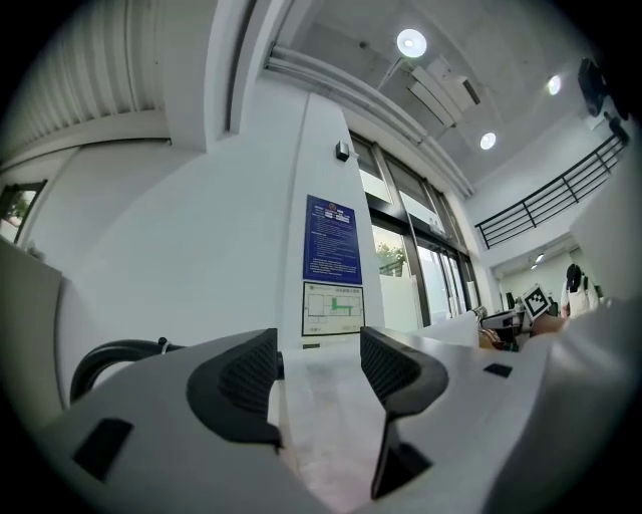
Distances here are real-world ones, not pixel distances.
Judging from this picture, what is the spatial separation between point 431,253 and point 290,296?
2.171 metres

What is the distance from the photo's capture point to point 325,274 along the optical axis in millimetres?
644

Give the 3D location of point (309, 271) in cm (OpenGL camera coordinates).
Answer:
(-4.9, -6.5, -61.9)

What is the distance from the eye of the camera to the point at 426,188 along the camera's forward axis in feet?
10.153

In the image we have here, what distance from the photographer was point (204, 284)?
44.3cm

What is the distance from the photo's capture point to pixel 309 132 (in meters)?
1.065

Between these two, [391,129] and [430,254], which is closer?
[430,254]

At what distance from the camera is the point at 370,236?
2.850ft

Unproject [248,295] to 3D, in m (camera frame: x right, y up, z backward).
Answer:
(-0.257, -0.140, -0.494)

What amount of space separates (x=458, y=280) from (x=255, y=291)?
10.107 feet

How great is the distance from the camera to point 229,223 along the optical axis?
0.555 metres

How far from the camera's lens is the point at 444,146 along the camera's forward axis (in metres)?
2.973

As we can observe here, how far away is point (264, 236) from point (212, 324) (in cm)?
38.1

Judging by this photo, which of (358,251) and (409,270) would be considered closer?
(358,251)

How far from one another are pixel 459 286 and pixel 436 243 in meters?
0.957

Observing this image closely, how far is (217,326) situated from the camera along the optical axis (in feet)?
1.361

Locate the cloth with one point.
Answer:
(322, 423)
